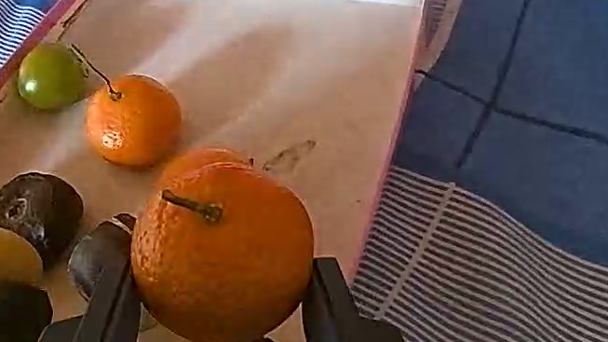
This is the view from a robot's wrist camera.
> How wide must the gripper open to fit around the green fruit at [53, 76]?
3.5 centimeters.
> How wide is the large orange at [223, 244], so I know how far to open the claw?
3.5 centimeters.
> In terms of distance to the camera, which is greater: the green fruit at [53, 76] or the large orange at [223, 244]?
The green fruit.
